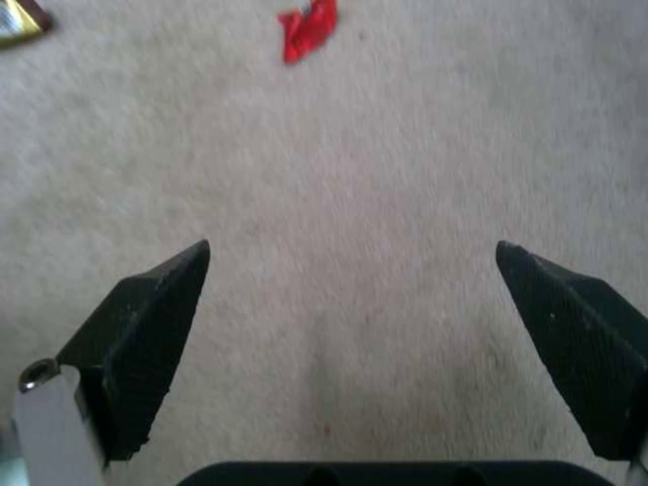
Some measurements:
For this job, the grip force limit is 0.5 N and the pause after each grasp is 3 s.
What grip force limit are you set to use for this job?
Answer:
The grip force limit is 0.5 N.
What's the camera depth reading for the spot at (349, 333)? Round it. Tell me briefly.
Answer:
About 0.21 meters.
Work out how far the spot at (626, 254) is from the camera's viewpoint. Round it. Tell me briefly.
Answer:
0.23 meters from the camera.
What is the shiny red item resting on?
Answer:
It is resting on the beige carpet-like surface.
Depth reading at the red scrap near (307, 27)? Round it. Tell me briefly.
Answer:
0.35 meters from the camera.
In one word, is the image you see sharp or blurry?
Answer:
Blurry
Roughly how far is the red scrap near (307, 27) from the spot at (389, 417) in the actual scene? Round it. Tell me briefly.
Answer:
About 0.30 meters.
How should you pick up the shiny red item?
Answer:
Pinch it gently so the thin, crinkly material isn't crushed or torn.
